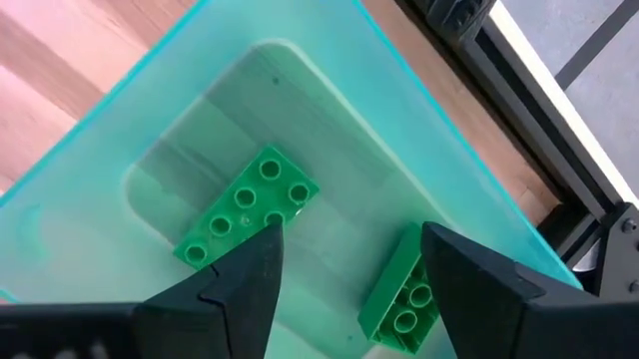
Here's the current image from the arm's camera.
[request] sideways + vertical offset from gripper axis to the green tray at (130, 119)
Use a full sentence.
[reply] The alignment correction needed for the green tray at (130, 119) in the gripper frame is 99 mm to the left and 31 mm up.
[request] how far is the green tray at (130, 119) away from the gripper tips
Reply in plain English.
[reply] Straight-line range from the fingertips to the green tray at (130, 119): 114 mm.
